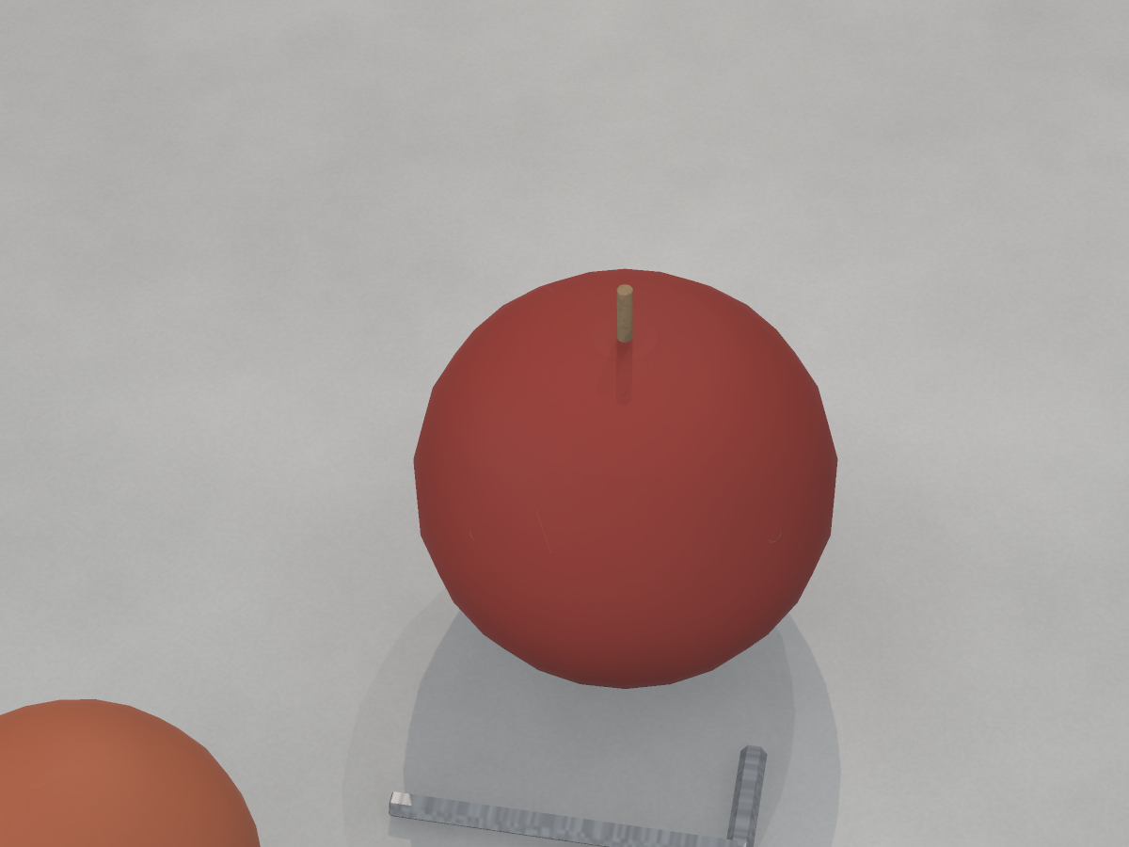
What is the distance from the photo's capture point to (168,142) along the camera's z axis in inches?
19.97

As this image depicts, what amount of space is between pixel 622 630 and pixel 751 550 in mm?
24

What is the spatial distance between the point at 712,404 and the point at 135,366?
14.6cm

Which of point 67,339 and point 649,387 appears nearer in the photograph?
point 649,387

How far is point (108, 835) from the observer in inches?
12.50

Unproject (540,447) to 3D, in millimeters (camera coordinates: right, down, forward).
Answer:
(-4, 4, 359)

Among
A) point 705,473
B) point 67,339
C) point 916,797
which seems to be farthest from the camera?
point 67,339

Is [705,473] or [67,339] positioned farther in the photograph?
[67,339]

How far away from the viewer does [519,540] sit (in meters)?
0.361

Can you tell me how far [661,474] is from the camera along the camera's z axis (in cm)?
35.6

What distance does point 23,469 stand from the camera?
440 mm

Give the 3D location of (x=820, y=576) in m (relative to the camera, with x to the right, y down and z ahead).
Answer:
(0.046, 0.028, 0.417)

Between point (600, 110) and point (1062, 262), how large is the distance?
10.8cm

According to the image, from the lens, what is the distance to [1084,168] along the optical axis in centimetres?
49.5

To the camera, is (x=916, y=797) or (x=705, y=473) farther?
(x=916, y=797)

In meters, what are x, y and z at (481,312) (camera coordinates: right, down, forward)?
(-0.017, -0.022, 0.467)

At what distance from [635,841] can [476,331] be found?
0.088 m

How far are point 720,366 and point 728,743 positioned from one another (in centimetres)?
6.9

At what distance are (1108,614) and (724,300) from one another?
3.67 inches

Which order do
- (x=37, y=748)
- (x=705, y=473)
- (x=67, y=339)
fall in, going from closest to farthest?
1. (x=37, y=748)
2. (x=705, y=473)
3. (x=67, y=339)

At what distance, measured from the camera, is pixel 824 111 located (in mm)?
510

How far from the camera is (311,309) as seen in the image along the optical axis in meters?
0.469

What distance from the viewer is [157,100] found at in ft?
1.698
